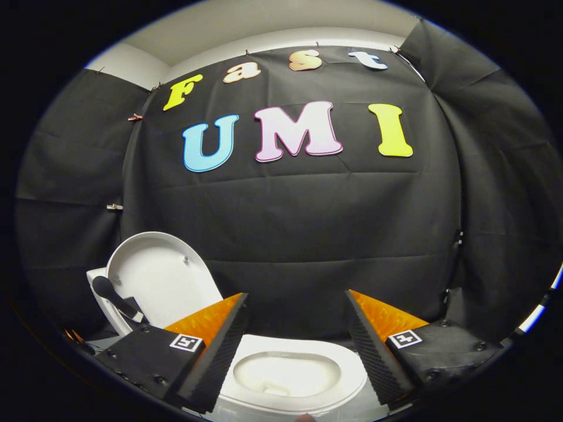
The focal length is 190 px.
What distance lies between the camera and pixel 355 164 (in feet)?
2.205

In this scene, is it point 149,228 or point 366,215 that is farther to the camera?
point 149,228

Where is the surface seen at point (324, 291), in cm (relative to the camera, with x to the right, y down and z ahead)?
(16.8, 37.6, 69.4)

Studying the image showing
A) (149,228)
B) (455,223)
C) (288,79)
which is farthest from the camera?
(149,228)

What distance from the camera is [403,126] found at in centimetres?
62.4

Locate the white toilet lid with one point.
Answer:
(162, 278)

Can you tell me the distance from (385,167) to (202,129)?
0.880 metres

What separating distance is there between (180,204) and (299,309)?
785 millimetres

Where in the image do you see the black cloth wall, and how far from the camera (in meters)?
(297, 234), 0.718 meters

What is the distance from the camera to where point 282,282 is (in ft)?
2.388

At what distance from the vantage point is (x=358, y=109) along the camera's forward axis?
666mm

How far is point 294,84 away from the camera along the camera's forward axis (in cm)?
72.6

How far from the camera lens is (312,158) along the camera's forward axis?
70.6cm

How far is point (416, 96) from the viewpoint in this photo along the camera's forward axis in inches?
23.44

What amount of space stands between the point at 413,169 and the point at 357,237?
1.342 ft

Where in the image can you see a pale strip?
(532, 319)

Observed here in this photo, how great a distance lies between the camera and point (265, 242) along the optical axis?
2.437ft

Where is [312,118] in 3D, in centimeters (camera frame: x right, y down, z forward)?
(12.3, -45.2, 70.6)

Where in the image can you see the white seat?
(346,360)

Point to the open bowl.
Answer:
(285, 372)

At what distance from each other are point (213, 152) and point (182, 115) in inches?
17.28

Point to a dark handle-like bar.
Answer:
(114,298)
